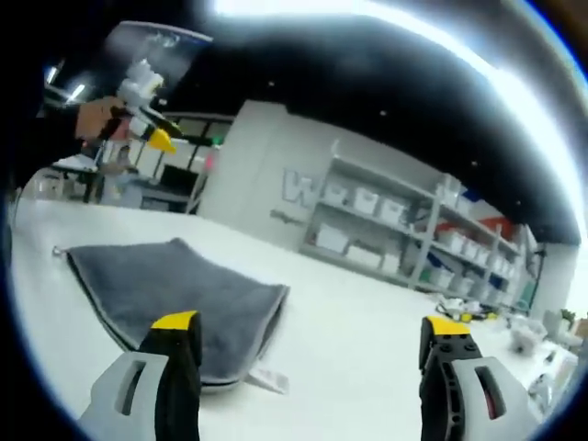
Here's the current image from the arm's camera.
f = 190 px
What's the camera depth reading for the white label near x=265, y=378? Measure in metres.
0.16
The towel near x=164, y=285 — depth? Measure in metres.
0.25
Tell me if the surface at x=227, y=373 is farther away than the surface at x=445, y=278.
No
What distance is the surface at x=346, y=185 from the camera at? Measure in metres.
2.79
